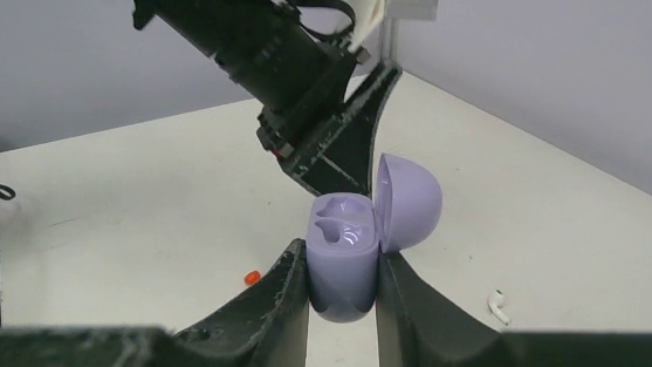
Looking at the picture, what's the actual width of the lid, in centimetres? Leave out the unit.
1.9
Compute the norm of the vector from the lid @ (407,192) to the lilac charging case @ (348,229). Give it in centimetres. Leave out the unit.
2.0
What's the z-distance of the lilac charging case from the camera, in centimetres? Leave out the unit.
12.7
